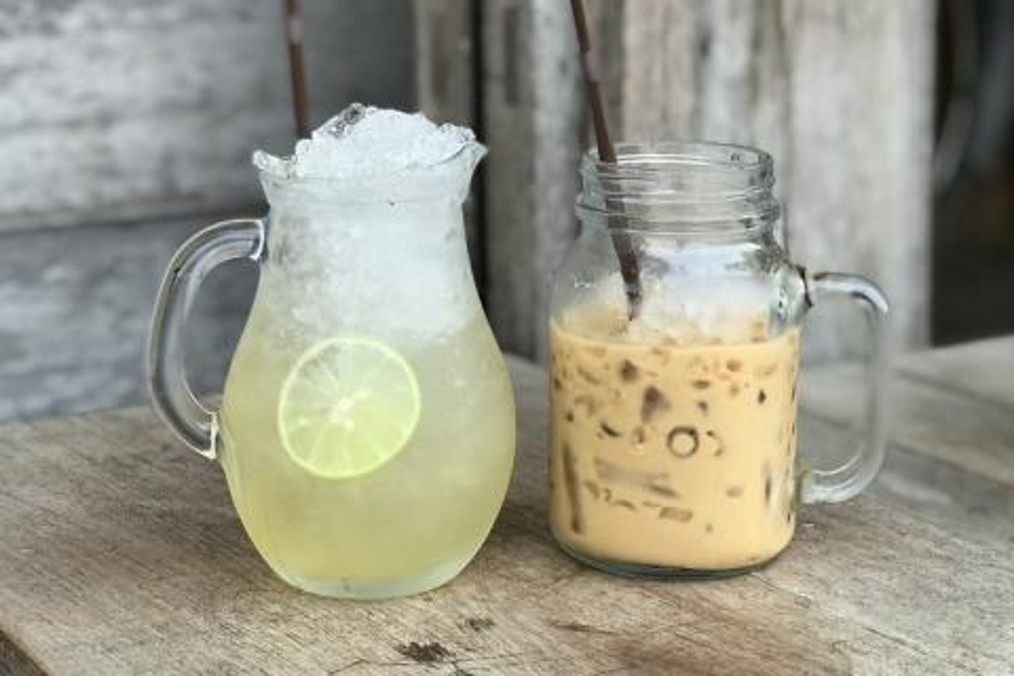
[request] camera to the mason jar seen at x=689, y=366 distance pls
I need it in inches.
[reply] 34.0 in
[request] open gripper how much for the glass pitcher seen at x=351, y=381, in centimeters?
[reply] 10.7 cm
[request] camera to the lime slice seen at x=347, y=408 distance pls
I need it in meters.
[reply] 0.842 m
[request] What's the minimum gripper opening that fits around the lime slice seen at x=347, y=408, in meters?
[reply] 0.045 m
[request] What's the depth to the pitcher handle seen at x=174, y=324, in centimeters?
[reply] 87.9 cm
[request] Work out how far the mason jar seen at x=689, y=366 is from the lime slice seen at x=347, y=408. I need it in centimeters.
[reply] 10.8 cm
